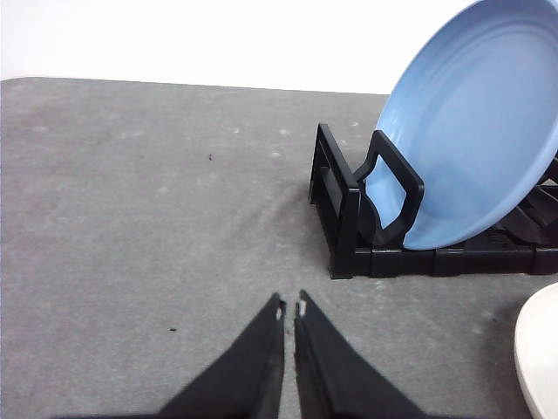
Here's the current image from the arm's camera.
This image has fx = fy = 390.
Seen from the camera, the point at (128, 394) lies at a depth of 21.3 cm.
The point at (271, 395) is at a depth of 8.5 cm.
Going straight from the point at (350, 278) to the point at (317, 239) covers 5.3 cm.
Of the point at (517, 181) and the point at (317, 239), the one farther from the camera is the point at (317, 239).
